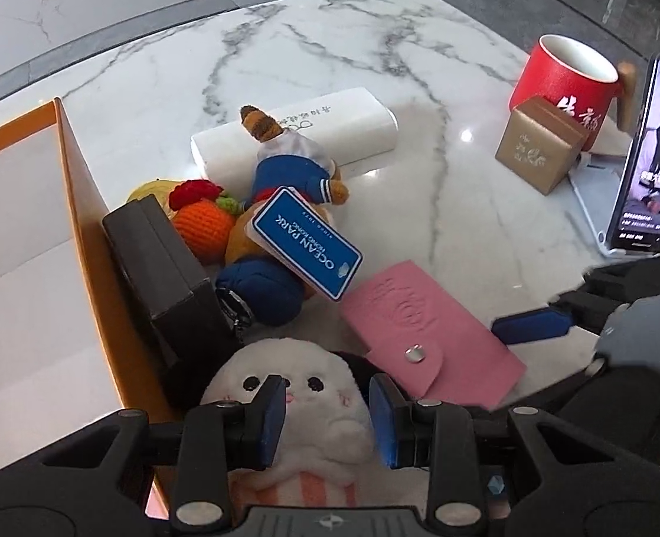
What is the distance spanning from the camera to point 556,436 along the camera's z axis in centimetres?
8.0

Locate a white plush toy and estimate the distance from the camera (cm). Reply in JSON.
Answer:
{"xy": [311, 400], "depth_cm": 18.1}

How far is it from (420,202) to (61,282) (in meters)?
0.272

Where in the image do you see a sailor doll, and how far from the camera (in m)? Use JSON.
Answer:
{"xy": [291, 169], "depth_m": 0.263}

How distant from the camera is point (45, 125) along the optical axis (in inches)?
8.46

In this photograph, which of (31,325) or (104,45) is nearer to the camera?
(31,325)

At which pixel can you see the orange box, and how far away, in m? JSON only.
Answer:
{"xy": [81, 217], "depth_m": 0.169}

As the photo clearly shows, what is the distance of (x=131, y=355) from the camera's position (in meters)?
0.160

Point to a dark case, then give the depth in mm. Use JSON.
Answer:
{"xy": [164, 264], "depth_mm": 201}

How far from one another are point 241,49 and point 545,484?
502mm

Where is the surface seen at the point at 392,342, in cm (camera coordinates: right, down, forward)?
(3.3, 4.0, 23.1)

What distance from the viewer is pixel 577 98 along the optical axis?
0.316m

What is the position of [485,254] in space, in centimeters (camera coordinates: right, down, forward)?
(11.2, -1.0, 30.3)

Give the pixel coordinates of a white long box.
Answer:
(323, 134)

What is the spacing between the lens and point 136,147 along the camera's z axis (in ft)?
1.162

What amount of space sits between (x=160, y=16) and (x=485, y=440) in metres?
1.749

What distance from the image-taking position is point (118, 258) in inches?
8.03

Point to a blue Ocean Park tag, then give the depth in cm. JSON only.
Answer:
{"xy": [309, 249], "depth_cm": 22.9}

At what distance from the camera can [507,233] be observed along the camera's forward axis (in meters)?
0.316

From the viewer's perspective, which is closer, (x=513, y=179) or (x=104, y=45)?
(x=513, y=179)

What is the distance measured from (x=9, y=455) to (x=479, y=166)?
0.416m

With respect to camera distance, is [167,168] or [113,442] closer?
[113,442]

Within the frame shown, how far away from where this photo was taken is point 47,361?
24.0 cm
